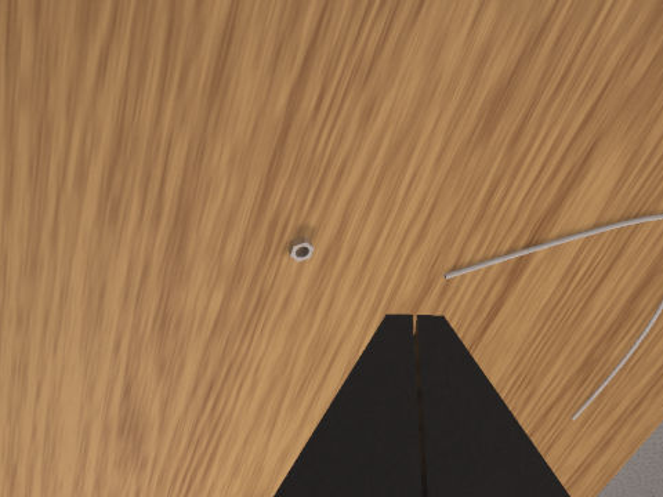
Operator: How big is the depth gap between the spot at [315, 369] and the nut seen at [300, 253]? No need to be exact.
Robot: 4 inches.
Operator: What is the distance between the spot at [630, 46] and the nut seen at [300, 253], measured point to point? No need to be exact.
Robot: 11 inches.
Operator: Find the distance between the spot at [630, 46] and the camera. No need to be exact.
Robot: 19 inches.
